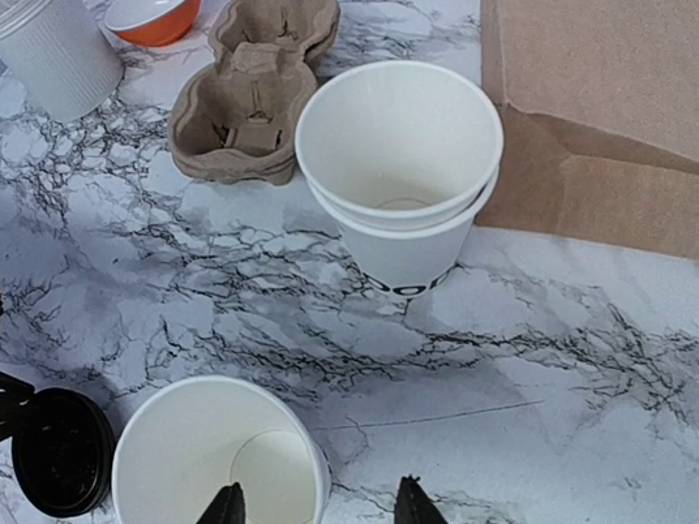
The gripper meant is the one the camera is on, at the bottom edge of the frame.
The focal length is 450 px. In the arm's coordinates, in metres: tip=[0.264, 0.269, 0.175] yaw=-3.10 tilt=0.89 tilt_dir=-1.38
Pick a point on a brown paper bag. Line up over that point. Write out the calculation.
Brown paper bag: pixel (613, 65)
Where the gripper would land: (368, 482)
Gap right in the picture ≈ 0.161 m
Gap up in the picture ≈ 0.193 m
Picture right, in the arm's axes = (cos(yaw), sin(yaw)) = (cos(-3.10), sin(-3.10)) = (-0.999, -0.042)
Picture up, in the arm's axes = (-sin(yaw), cos(yaw)) = (0.042, -0.999)
Move = gap right * picture right + gap up * picture up = 0.161 * (-0.999, -0.042) + 0.193 * (0.042, -0.999) = (-0.153, -0.200) m
New position = tip + move = (0.264, 0.269) + (-0.153, -0.200) = (0.111, 0.069) m
Distance to move = sqrt((-0.153)^2 + (-0.200)^2) = 0.252 m
Lined up before moving (within 0.02 m)? 0.252 >= 0.02, so no
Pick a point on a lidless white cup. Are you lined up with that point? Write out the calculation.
Lidless white cup: pixel (401, 138)
Where the gripper would land: (368, 482)
Gap right in the picture ≈ 0.034 m
Gap up in the picture ≈ 0.171 m
Picture right, in the arm's axes = (cos(yaw), sin(yaw)) = (cos(-3.10), sin(-3.10)) = (-0.999, -0.042)
Picture up, in the arm's axes = (-sin(yaw), cos(yaw)) = (0.042, -0.999)
Move = gap right * picture right + gap up * picture up = 0.034 * (-0.999, -0.042) + 0.171 * (0.042, -0.999) = (-0.027, -0.172) m
New position = tip + move = (0.264, 0.269) + (-0.027, -0.172) = (0.237, 0.097) m
Distance to move = sqrt((-0.027)^2 + (-0.172)^2) = 0.174 m
Lined up (within 0.02 m)? 0.174 >= 0.02, so no
